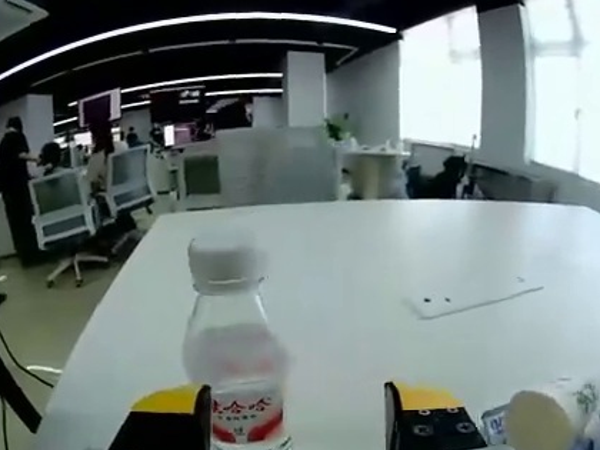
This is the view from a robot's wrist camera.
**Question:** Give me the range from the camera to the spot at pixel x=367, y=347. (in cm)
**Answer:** About 30.5 cm.

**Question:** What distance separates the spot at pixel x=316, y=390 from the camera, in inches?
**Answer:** The depth is 9.8 in.

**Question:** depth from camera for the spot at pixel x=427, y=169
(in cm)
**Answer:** I'd say 258.3 cm.

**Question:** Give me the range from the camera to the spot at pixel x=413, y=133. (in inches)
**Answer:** Around 155.5 in.

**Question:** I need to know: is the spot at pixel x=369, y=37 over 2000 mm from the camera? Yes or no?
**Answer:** yes

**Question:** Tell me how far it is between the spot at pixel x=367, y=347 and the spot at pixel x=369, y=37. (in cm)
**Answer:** I get 545.2 cm.

